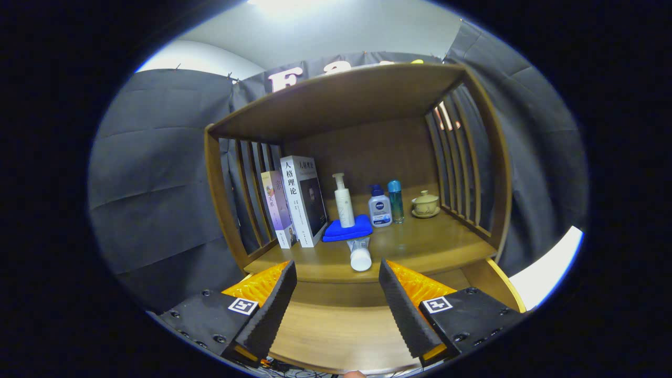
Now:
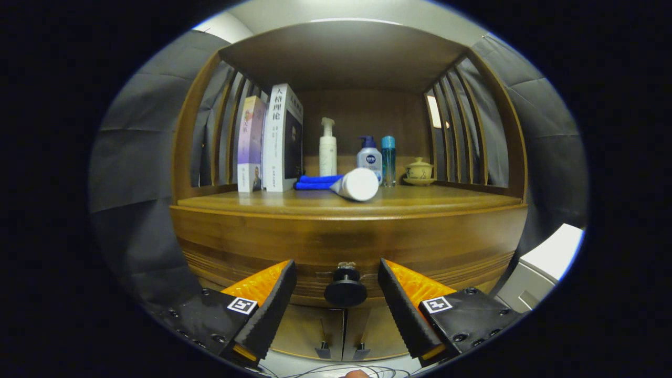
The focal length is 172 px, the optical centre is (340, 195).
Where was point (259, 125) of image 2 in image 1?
[281, 194]
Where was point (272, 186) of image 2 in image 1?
[305, 244]
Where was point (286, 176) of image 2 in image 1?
[314, 233]
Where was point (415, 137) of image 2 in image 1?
[421, 165]
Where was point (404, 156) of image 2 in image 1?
[412, 187]
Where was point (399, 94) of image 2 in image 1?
[400, 121]
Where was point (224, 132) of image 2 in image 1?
[253, 198]
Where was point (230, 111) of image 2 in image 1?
[251, 183]
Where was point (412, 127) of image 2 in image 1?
[418, 155]
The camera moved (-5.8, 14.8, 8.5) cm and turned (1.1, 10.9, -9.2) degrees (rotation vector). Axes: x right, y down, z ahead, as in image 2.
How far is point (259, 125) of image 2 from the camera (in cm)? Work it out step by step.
Match in image 1: (281, 194)
Lens distortion: too large to triangulate
Estimated depth ≈ 31.3 cm
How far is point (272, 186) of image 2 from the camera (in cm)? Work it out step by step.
Match in image 1: (305, 244)
Lens distortion: too large to triangulate
Estimated depth ≈ 31.1 cm
